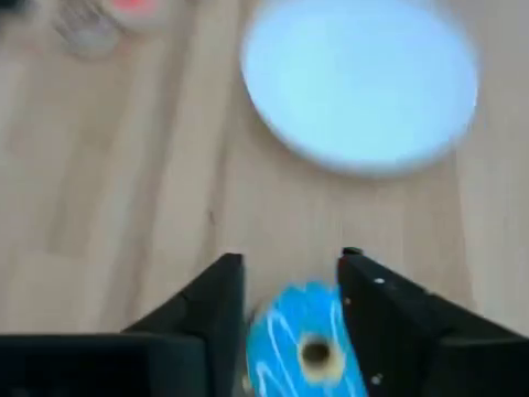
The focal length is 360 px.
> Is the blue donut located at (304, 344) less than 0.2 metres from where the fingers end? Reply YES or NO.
YES
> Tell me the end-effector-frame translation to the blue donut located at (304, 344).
right: 0.016 metres; down: 0.090 metres; forward: 0.063 metres
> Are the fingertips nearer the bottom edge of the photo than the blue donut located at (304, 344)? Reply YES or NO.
NO
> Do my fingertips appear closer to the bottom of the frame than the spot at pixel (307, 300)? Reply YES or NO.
NO
